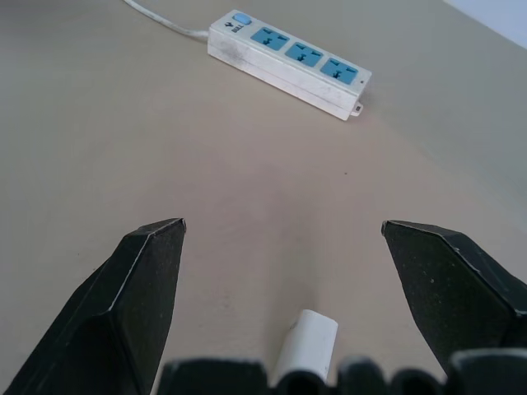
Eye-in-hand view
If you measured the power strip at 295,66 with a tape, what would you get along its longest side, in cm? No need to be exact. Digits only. 17
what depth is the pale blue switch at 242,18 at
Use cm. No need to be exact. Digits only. 35
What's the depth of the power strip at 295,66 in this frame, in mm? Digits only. 320
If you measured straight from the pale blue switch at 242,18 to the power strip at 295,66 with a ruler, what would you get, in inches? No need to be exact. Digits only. 3
